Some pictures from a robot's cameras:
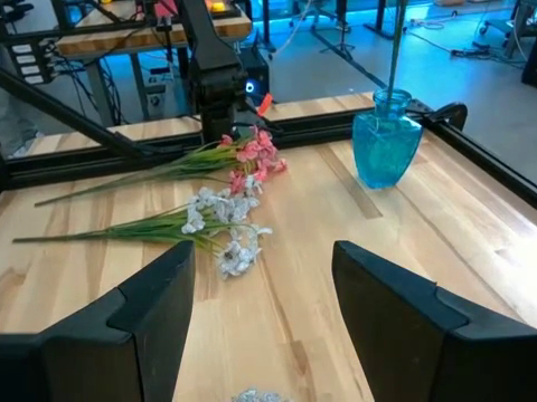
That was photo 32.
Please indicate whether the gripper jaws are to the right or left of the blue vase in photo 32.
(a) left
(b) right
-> a
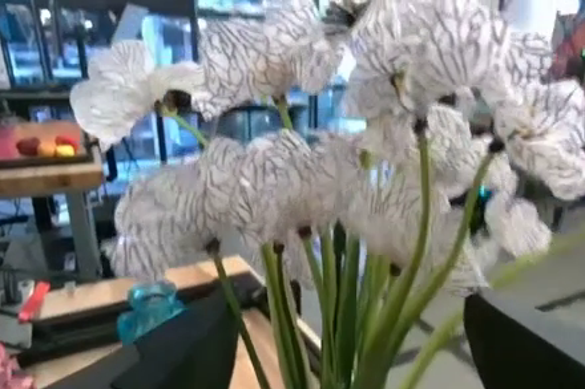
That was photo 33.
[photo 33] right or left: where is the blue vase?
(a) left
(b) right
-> a
